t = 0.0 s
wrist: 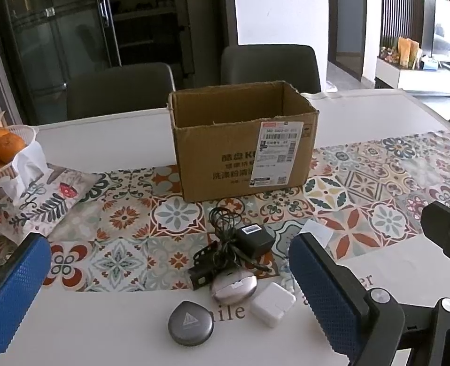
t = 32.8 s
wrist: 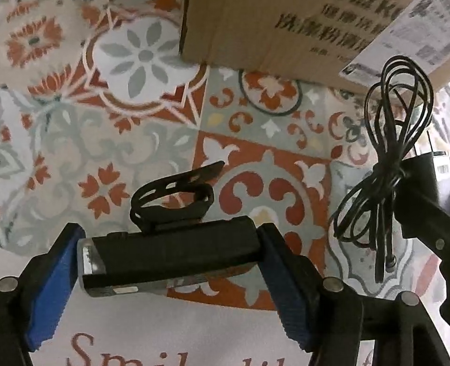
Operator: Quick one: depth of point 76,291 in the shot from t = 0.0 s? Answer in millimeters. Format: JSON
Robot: {"result_mm": 365}
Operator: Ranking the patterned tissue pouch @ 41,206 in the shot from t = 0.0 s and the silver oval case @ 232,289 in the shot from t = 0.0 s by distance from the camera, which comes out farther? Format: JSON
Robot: {"result": "patterned tissue pouch"}
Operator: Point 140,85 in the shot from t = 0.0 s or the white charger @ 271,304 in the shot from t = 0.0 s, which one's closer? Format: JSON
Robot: {"result": "white charger @ 271,304 in the shot from t = 0.0 s"}
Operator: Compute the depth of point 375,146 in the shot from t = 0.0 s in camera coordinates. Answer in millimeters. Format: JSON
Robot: {"result_mm": 642}
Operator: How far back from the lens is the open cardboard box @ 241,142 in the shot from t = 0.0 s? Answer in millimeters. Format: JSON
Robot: {"result_mm": 443}
